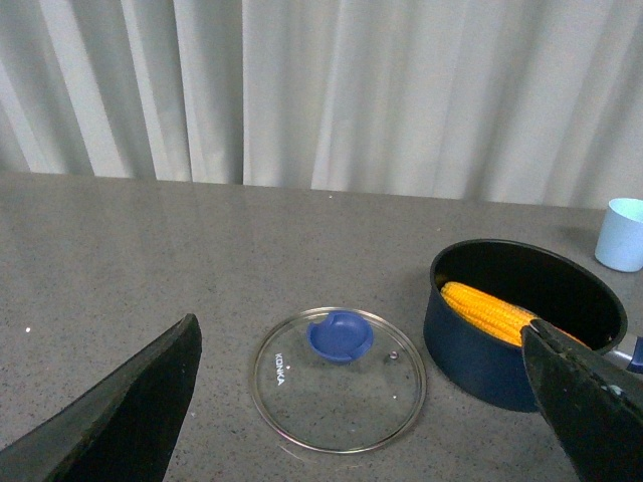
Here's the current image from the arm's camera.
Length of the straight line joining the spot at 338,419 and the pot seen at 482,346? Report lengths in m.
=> 0.137 meters
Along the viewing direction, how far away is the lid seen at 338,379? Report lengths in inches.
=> 15.0 inches
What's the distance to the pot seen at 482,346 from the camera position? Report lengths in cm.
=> 33.1 centimeters
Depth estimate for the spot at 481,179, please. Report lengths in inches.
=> 28.7 inches
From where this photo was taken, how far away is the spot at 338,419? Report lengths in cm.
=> 34.5 centimeters
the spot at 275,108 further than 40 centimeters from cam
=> yes
